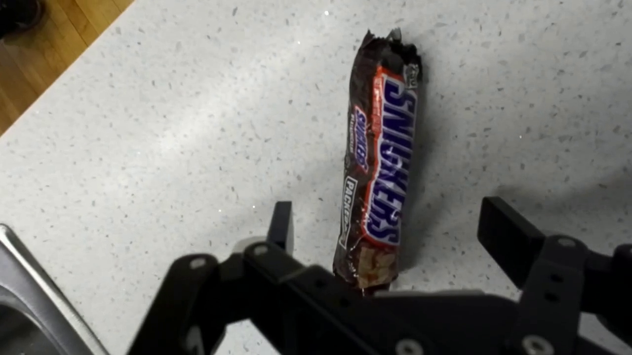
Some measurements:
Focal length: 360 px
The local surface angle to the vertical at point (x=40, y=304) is 88°.
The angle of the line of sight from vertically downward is 20°.
